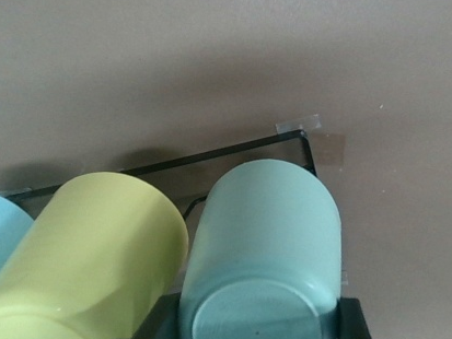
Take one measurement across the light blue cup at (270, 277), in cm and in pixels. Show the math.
Physical span ≈ 5.3 cm
Edge pixels: (188, 270), (339, 284)
Span in the image = √((339 − 188)² + (284 − 270)²) = 152 px
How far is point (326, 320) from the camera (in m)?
0.14
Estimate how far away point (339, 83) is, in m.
0.28
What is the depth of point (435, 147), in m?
0.30
